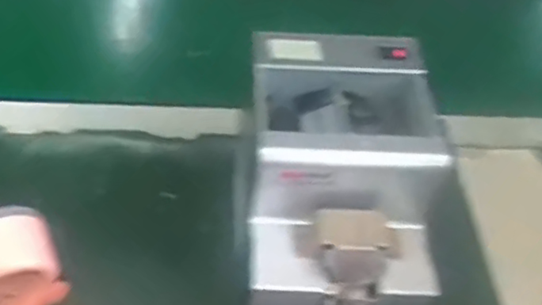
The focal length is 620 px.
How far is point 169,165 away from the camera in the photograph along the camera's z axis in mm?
531

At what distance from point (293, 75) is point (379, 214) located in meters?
0.11

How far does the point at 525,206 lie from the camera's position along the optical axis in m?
0.65

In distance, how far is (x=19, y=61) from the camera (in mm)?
1321

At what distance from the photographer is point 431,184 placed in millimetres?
420

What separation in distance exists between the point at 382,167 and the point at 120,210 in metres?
0.23

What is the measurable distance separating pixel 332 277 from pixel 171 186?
0.18m

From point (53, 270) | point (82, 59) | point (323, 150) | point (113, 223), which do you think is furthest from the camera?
point (82, 59)

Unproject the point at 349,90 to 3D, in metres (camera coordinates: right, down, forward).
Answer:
(0.056, -0.045, 0.461)

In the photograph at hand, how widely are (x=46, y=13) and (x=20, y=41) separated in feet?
0.33

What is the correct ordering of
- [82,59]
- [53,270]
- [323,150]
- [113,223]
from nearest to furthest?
1. [323,150]
2. [53,270]
3. [113,223]
4. [82,59]

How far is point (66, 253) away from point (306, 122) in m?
0.23

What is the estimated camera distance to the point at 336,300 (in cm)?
42.0

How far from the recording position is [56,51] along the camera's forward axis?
130.2 centimetres

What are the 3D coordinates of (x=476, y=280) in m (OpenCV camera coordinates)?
(0.157, 0.099, 0.507)

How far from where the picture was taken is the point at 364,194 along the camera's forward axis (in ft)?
1.39

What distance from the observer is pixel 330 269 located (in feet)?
1.36

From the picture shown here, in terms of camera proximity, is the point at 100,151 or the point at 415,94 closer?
the point at 415,94

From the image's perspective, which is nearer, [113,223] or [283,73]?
[283,73]

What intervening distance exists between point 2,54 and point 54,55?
11.2 cm

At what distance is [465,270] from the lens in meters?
0.51

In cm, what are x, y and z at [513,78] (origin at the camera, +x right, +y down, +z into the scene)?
(32.9, -10.3, 89.8)

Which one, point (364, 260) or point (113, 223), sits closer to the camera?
point (364, 260)
